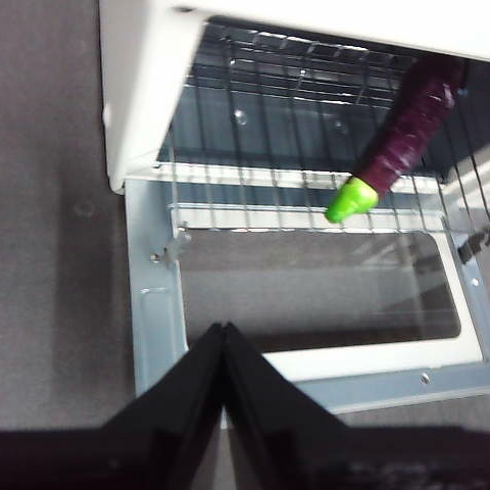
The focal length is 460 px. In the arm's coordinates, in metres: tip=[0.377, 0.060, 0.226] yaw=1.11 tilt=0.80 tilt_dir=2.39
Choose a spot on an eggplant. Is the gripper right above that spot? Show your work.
Eggplant: at (431, 84)
Spot straight below the gripper: (135, 410)
Gap right in the picture ≈ 0.175 m
Gap up in the picture ≈ 0.208 m
Picture right, in the arm's axes = (cos(yaw), sin(yaw)) = (cos(1.11), sin(1.11)) = (0.445, 0.896)
Picture up, in the arm's axes = (-sin(yaw), cos(yaw)) = (-0.896, 0.445)
Move = gap right × picture right + gap up × picture up = 0.175 × (0.445, 0.896) + 0.208 × (-0.896, 0.445) = (-0.108, 0.249) m
Target = tip + move = (0.377, 0.060) + (-0.108, 0.249) = (0.269, 0.309) m
Distance to move = √((-0.108)² + 0.249²) = 0.271 m
Lined up (within 0.02 m)? 0.271 ≥ 0.02, so no
